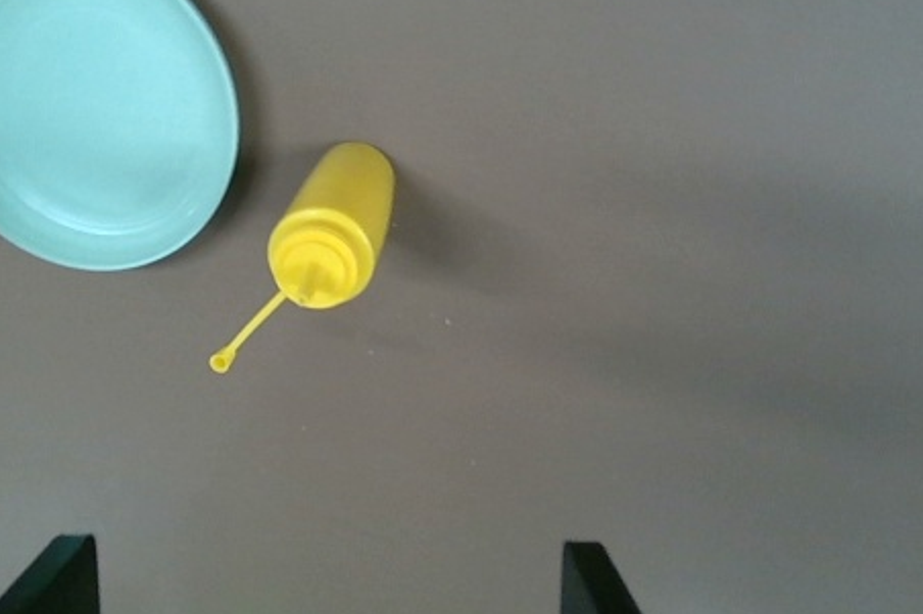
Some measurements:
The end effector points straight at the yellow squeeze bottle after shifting 0.015 m left and 0.047 m up.
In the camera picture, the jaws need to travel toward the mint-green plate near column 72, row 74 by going up.
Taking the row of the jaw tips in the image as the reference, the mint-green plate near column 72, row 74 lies above it.
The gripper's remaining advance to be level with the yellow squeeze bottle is 0.182 m.
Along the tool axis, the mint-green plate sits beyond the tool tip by 0.336 m.
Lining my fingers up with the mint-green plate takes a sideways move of 0.179 m left.
